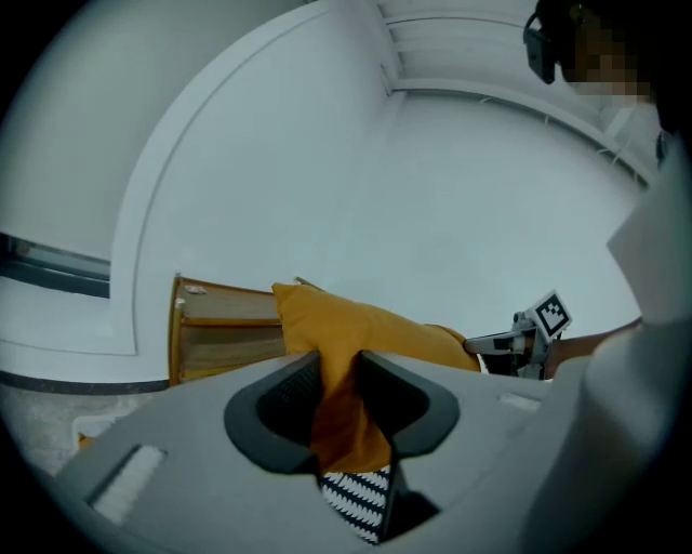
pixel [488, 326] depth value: 65.9 cm
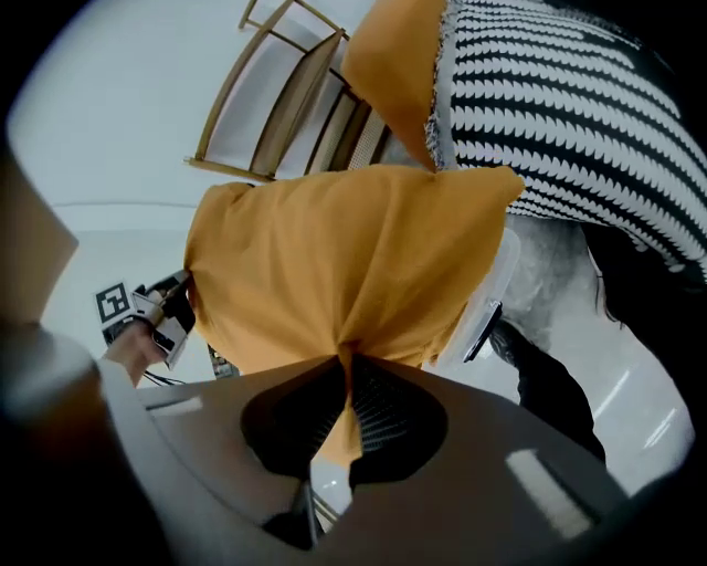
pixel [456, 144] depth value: 24.1 cm
